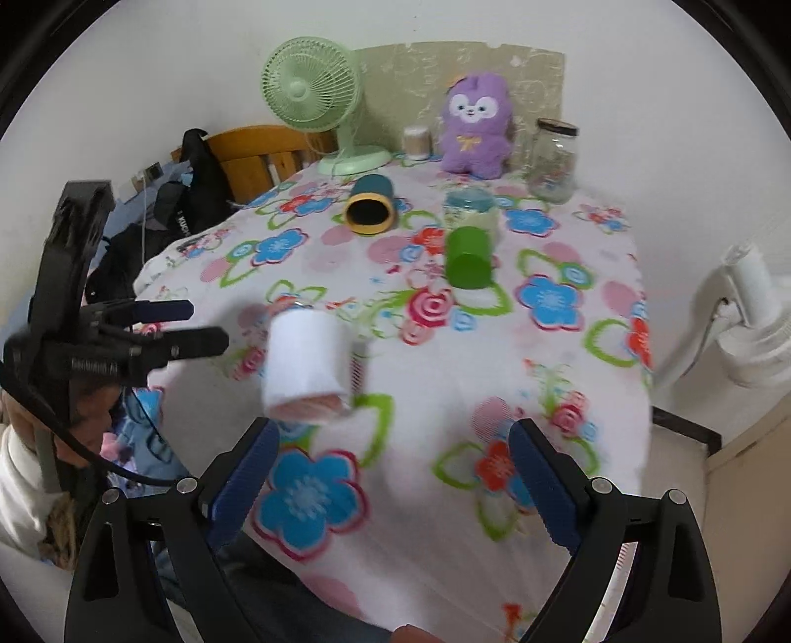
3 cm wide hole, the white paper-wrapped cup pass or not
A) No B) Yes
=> A)
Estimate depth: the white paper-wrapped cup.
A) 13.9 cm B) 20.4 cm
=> B)
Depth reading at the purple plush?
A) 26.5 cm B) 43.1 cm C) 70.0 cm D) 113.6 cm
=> B)
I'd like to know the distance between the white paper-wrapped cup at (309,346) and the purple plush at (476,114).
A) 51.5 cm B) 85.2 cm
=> A)
